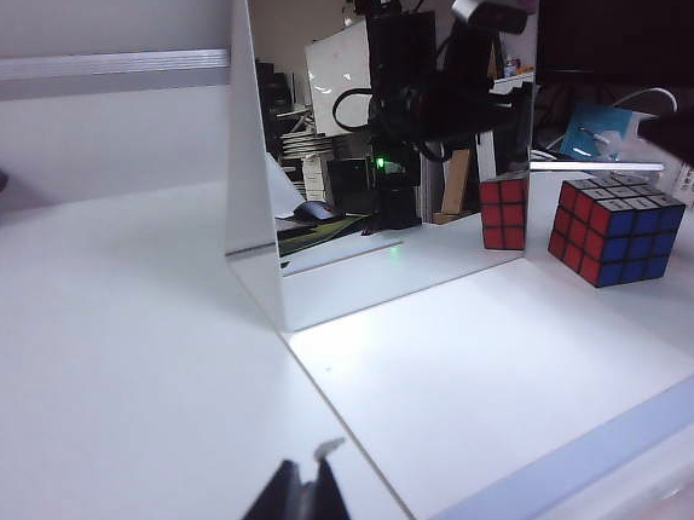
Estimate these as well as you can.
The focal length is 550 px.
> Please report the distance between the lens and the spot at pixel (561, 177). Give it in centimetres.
Around 55.5 centimetres.
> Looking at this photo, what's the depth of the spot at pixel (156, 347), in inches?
12.1 inches.
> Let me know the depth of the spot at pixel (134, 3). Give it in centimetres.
The spot at pixel (134, 3) sits about 54.2 centimetres away.
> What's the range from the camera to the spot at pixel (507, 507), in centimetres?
21.5 centimetres from the camera.
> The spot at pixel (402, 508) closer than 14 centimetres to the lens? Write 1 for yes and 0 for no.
0
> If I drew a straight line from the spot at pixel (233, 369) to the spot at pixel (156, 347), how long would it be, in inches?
Somewhere around 2.0 inches.
